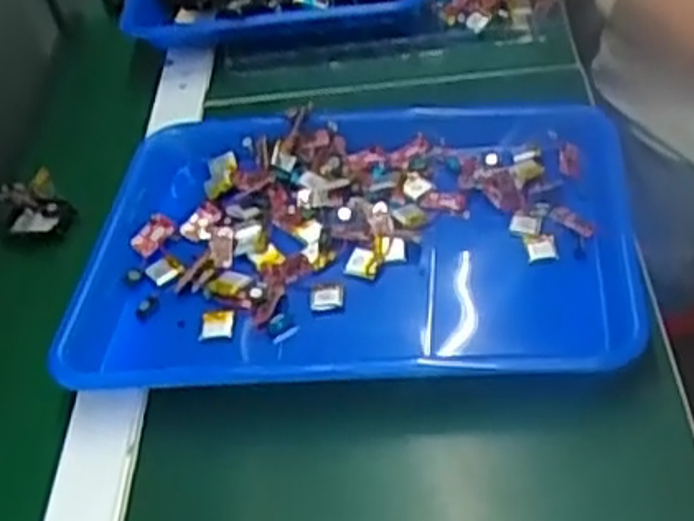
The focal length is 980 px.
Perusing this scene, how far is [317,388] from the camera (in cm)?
53.2

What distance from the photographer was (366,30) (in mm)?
824

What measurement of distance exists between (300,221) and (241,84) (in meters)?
0.216

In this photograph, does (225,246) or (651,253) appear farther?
(651,253)

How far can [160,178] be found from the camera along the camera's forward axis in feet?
2.440

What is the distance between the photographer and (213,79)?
830 mm

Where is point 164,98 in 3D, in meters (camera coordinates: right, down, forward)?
(-0.146, -0.132, 0.841)

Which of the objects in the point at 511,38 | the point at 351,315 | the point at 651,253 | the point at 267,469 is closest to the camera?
the point at 267,469

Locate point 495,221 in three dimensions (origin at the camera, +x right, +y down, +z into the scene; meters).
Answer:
(0.097, -0.026, 0.634)

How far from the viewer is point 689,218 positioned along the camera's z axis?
0.885 m

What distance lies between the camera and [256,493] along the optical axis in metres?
0.520

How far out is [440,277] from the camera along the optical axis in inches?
23.38

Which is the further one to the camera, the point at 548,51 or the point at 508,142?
the point at 548,51

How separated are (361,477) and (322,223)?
0.625 feet

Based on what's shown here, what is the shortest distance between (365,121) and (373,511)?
310 mm

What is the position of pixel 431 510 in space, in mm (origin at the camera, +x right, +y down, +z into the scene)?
(43, 129, 498)

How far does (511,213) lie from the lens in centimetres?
63.1

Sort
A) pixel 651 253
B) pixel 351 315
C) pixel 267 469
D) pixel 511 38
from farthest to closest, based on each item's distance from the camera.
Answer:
pixel 651 253, pixel 511 38, pixel 351 315, pixel 267 469

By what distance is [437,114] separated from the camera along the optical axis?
2.320ft

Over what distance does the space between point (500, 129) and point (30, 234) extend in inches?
13.03

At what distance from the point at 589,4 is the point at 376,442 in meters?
0.544

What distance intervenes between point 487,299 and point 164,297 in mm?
201

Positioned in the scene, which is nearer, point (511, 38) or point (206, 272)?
point (206, 272)
